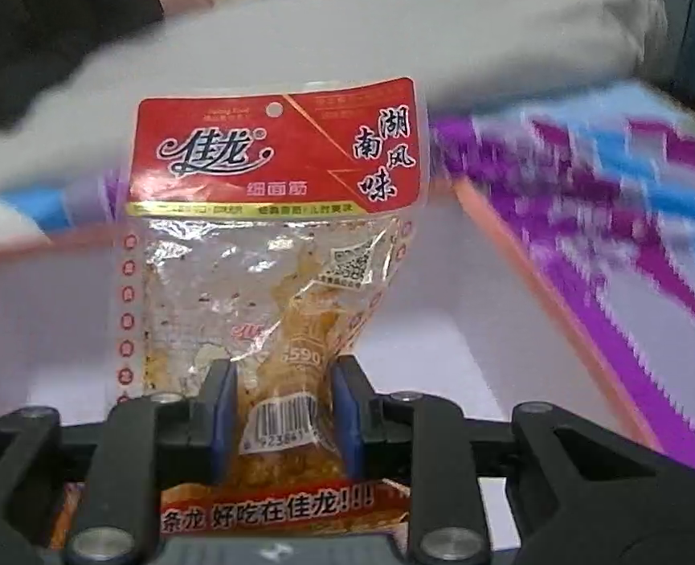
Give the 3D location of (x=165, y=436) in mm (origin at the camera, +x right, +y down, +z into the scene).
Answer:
(-28, 25, 89)

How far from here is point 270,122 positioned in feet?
0.578

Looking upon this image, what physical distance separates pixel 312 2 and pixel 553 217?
22.29 inches

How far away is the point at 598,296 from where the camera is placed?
45.9cm

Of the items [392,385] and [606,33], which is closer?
[392,385]

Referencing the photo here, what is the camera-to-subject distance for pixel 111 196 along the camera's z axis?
1.664ft

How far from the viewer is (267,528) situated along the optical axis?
0.121 m

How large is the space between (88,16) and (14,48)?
125 millimetres

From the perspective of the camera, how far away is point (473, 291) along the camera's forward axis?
39.9 centimetres

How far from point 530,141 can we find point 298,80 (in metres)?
0.269

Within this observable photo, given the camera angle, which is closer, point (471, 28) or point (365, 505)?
point (365, 505)

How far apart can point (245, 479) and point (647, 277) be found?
17.68 inches

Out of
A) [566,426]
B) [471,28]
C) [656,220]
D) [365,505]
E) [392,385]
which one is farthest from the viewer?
[471,28]

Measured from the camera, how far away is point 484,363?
15.79 inches

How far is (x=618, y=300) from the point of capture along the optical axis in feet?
1.485

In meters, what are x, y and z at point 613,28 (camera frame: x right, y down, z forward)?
(0.436, -0.390, 0.822)

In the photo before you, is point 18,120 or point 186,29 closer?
point 18,120

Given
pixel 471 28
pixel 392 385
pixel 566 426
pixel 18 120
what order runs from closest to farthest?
1. pixel 566 426
2. pixel 392 385
3. pixel 18 120
4. pixel 471 28

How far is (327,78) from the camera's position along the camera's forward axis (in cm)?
65.2

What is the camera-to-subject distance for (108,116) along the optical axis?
1.971 feet

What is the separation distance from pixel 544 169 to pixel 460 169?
86 millimetres

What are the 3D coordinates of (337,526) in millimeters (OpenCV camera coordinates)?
(-1, 54, 124)

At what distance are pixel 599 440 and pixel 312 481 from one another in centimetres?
6.5
